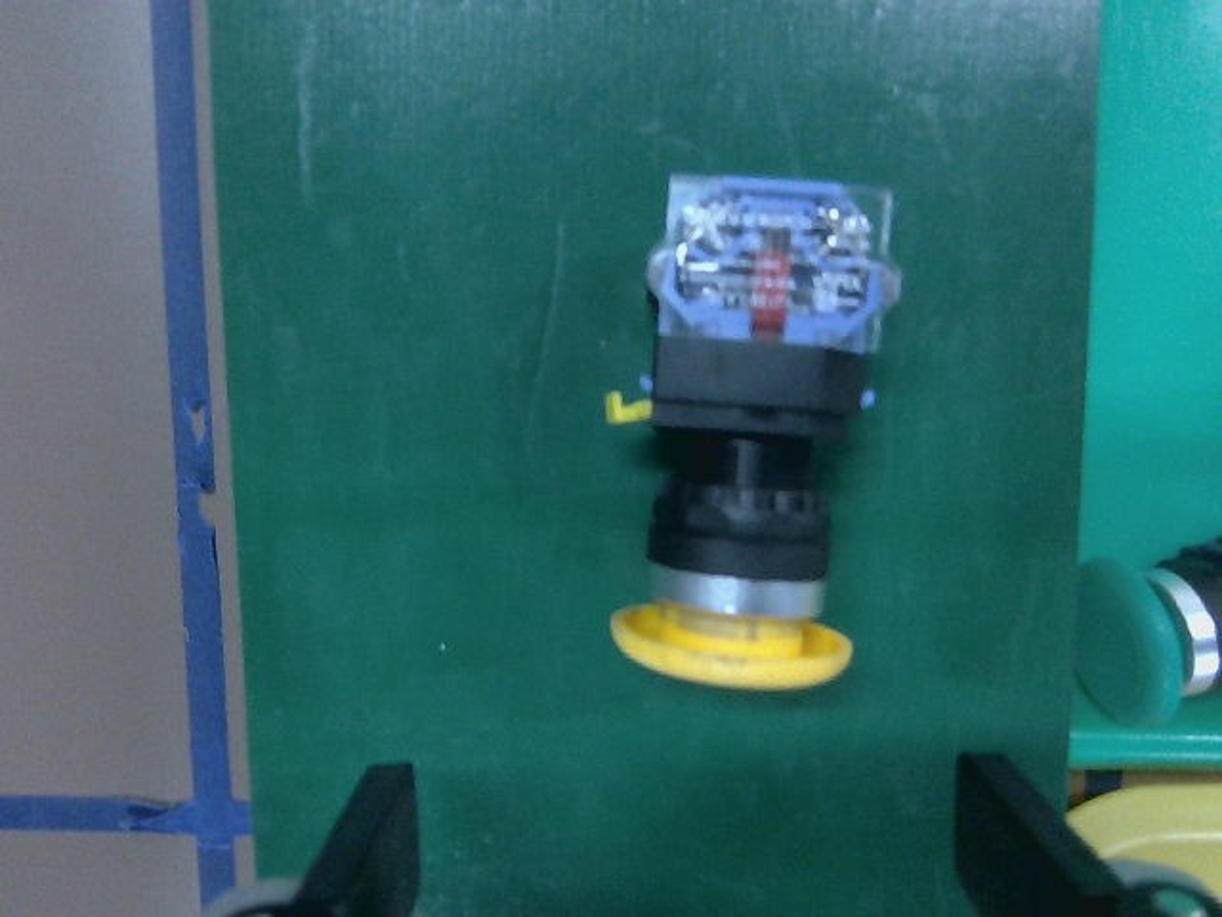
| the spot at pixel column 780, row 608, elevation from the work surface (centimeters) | 2.3 |
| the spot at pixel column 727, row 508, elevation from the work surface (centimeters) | 2.2 |
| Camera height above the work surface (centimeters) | 15.5 |
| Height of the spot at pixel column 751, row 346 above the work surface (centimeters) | 1.8 |
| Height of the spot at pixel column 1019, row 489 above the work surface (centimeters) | 0.0 |
